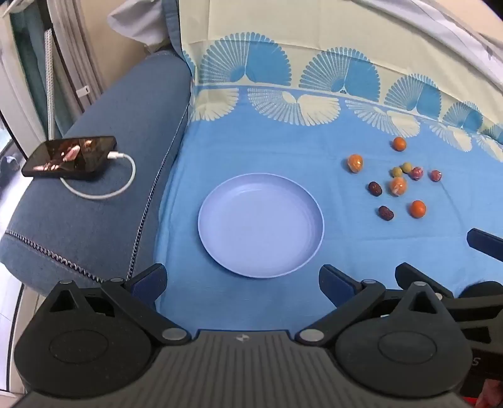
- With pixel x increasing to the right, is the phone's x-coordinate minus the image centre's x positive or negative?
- Negative.
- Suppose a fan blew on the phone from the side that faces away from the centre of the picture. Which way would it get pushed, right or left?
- Right.
